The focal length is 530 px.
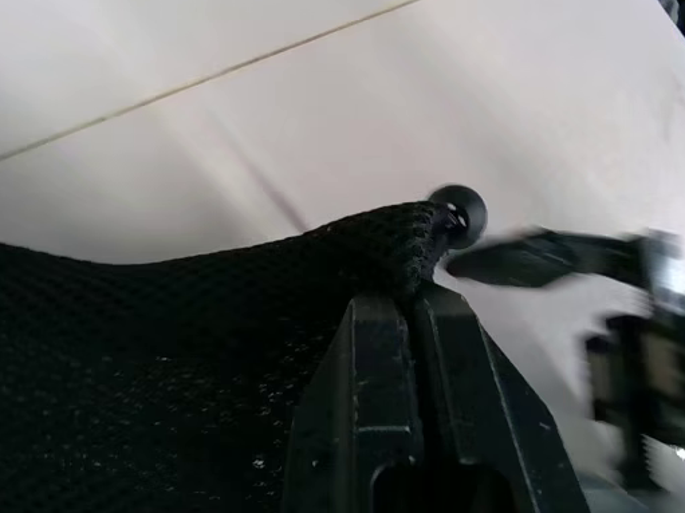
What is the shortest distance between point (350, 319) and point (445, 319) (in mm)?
13

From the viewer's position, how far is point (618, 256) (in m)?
0.193

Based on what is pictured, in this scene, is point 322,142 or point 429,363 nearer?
point 429,363

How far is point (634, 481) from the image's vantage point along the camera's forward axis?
171mm

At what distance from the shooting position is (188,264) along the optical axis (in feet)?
0.431

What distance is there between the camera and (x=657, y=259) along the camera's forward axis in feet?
0.621

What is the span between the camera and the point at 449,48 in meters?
0.328

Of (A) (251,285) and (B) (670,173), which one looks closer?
(A) (251,285)

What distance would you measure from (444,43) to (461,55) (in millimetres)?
14

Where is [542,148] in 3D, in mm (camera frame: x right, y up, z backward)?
(130, 71, -342)

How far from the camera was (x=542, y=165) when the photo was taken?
33.4 cm

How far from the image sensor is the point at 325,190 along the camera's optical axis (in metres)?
0.239

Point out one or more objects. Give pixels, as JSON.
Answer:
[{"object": "black mesh fabric", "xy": [122, 377]}]

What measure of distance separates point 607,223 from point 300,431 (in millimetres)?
344

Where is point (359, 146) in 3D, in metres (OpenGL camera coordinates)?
(0.009, 0.054, -0.260)

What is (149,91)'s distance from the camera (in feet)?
0.693

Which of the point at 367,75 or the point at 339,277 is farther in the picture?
the point at 367,75
